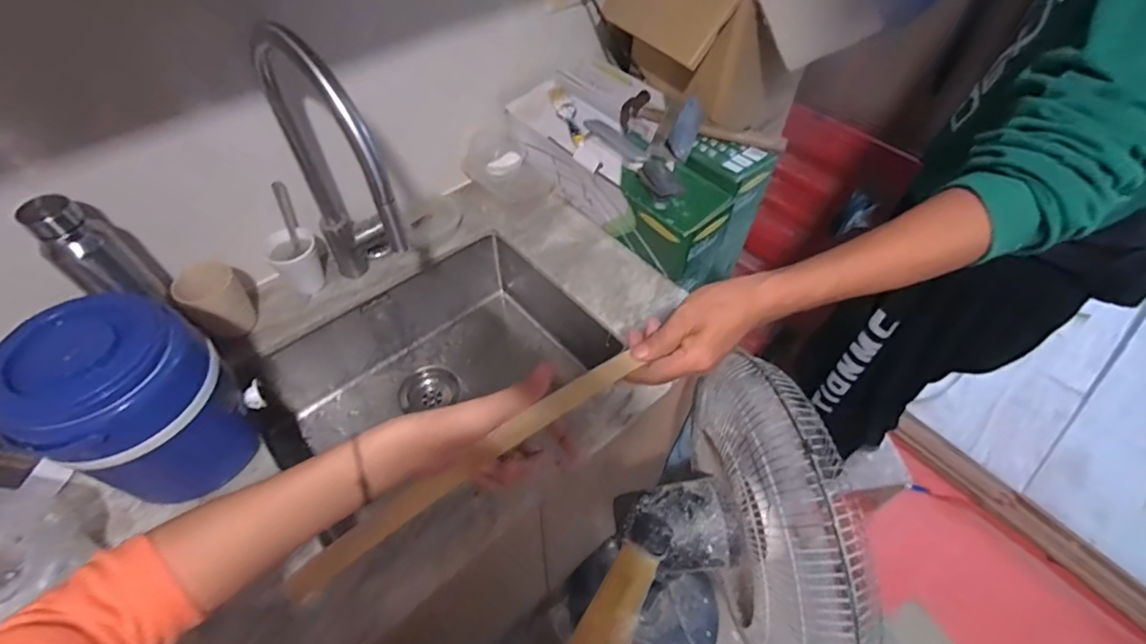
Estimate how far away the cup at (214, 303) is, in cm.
76.1
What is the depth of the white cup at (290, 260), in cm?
82.3
